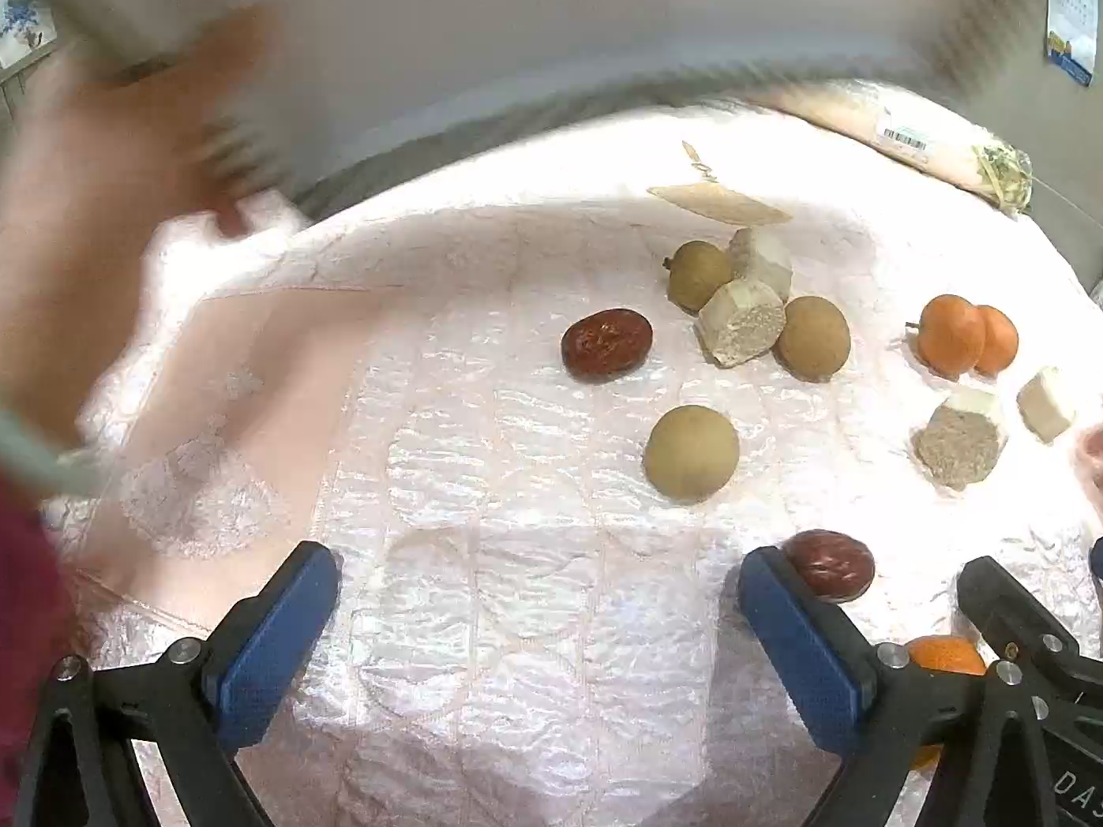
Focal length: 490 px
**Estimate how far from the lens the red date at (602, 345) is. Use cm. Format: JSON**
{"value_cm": 13.9}

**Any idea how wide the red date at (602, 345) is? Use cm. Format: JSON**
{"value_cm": 1.9}

